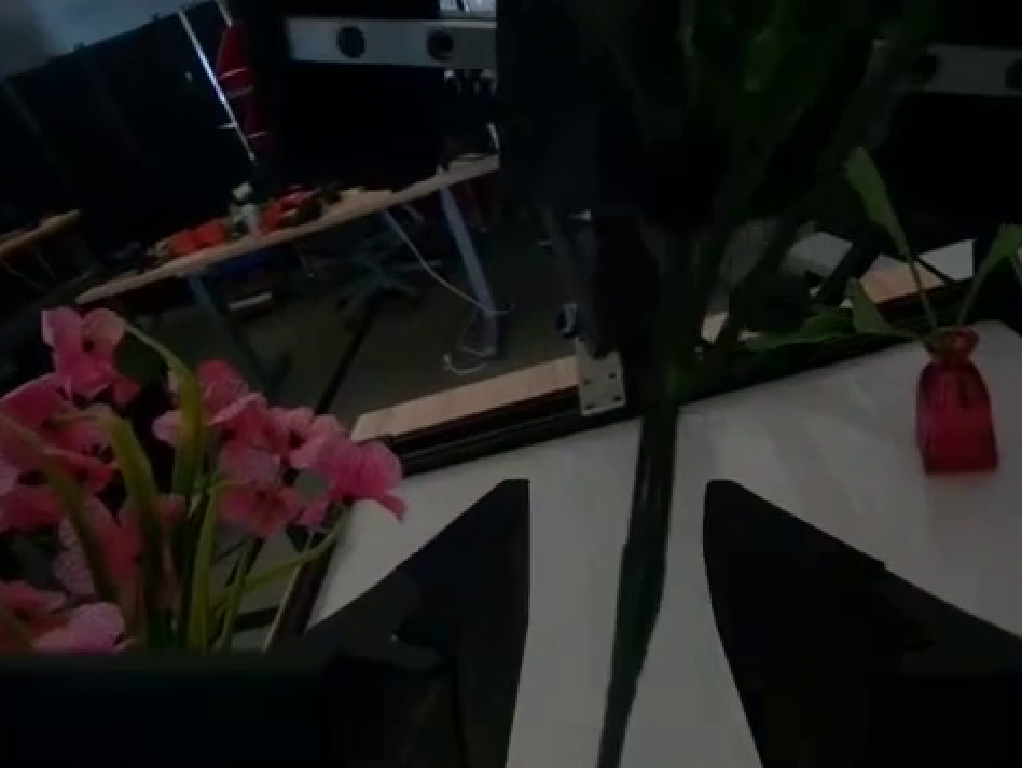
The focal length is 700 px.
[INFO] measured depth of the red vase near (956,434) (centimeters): 54.5
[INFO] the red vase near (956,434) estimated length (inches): 4.4
